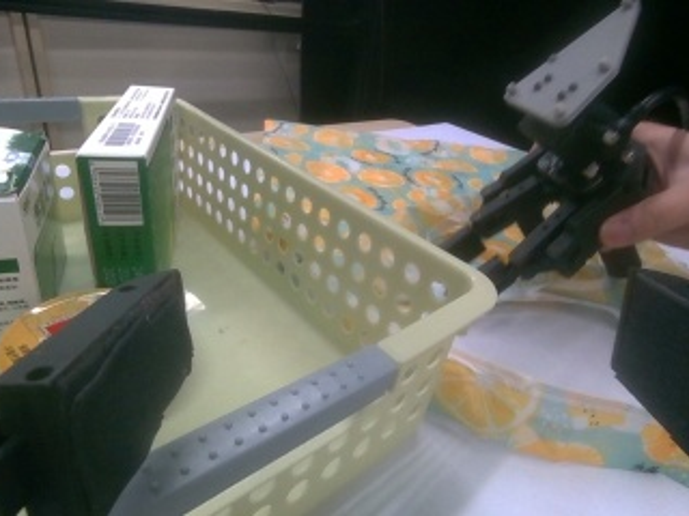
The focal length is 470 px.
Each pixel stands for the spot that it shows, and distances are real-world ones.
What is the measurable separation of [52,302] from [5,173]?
0.199ft

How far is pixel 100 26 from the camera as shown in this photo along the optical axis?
1.33 metres

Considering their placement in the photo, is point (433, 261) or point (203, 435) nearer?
point (203, 435)

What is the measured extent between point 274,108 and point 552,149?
1.72 m

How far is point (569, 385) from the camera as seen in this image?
0.833ft

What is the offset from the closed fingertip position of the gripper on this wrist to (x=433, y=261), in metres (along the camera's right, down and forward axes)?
(0.024, -0.006, 0.078)

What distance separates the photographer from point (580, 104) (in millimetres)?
221

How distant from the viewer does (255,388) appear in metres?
0.22

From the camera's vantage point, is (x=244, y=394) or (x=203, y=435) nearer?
(x=203, y=435)

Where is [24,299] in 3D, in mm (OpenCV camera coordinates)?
(-146, 19, 215)

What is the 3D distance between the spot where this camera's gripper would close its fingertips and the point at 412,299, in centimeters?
9.2

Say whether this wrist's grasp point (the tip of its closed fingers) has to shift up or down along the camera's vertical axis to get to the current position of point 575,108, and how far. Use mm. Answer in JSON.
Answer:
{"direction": "up", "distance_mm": 80}

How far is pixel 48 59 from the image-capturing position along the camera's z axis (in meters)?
1.28

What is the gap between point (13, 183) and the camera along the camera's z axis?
0.20m

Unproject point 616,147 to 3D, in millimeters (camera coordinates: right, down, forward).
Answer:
(133, -54, 224)

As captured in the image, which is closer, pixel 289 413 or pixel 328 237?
pixel 289 413

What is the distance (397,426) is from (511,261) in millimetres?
126

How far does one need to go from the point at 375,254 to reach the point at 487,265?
94 millimetres

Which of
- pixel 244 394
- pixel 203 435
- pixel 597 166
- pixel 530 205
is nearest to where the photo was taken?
pixel 203 435

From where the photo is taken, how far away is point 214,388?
221 millimetres

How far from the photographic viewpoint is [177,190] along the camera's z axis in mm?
341

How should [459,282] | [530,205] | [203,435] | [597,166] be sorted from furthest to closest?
[530,205] > [597,166] > [459,282] > [203,435]

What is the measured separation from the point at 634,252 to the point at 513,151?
34.7cm

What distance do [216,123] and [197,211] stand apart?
7.2 centimetres

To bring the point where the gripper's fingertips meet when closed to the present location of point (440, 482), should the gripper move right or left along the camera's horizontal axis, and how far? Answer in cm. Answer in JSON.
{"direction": "right", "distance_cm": 2.8}

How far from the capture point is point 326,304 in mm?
251

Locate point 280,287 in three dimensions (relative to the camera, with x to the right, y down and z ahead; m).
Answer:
(-0.038, 0.017, 0.282)
